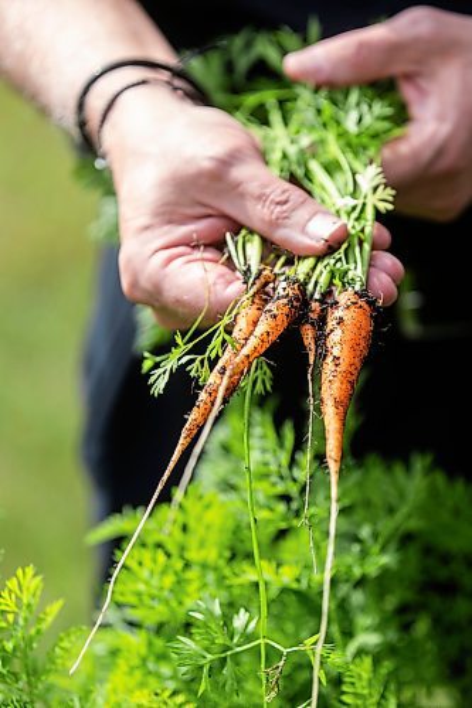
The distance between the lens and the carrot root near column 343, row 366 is 31.8 inches.
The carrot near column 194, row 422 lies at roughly 31.6 inches from the camera.
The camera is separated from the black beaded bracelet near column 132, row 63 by 38.2 inches.
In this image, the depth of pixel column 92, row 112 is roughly 38.8 inches.
